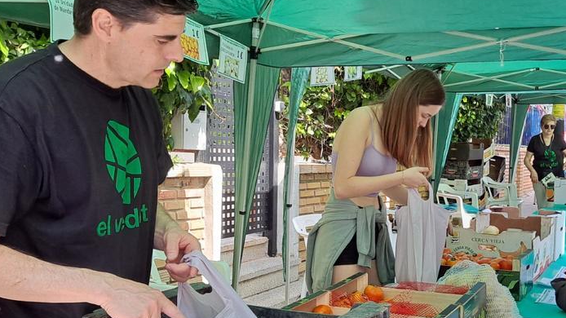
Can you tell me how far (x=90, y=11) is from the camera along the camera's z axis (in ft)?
4.27

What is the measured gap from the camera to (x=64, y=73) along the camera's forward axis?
4.33 ft

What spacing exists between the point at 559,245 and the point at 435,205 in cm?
197

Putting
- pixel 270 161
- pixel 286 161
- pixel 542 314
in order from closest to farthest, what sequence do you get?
pixel 542 314, pixel 286 161, pixel 270 161

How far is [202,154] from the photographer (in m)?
6.14

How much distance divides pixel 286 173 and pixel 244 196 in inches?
46.8

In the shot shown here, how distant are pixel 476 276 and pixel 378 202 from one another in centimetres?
77

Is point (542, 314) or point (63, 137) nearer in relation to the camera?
point (63, 137)

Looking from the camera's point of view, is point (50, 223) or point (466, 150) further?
point (466, 150)

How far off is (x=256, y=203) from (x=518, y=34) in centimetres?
362

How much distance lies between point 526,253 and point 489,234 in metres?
0.28

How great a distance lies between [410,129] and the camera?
288 cm

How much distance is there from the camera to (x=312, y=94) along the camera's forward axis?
7.70 m

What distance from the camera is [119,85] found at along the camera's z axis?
4.59 feet

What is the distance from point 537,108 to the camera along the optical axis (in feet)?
54.3

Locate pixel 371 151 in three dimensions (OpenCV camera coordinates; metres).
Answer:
(0.41, -0.04, 2.92)

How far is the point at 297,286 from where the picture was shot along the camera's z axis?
6.64m

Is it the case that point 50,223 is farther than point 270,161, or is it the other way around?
point 270,161

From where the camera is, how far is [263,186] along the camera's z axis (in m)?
7.05

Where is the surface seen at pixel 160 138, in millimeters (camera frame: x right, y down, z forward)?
(-290, -48, 1587)

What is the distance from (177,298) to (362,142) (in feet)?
5.55

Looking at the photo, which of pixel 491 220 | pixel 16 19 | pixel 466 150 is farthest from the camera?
pixel 466 150

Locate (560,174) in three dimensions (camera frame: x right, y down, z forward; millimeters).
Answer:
(3642, 200, 8119)
